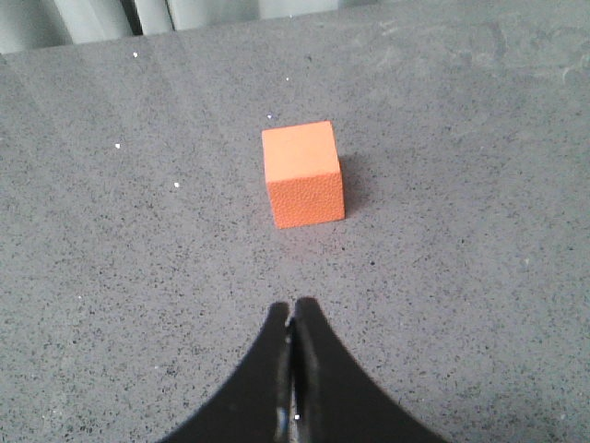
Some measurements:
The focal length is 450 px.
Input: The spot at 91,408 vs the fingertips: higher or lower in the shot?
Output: lower
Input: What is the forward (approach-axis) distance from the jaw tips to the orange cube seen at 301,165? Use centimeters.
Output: about 24.3 cm
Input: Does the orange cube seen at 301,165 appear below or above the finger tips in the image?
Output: above
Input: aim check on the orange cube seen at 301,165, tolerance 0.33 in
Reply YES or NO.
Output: NO
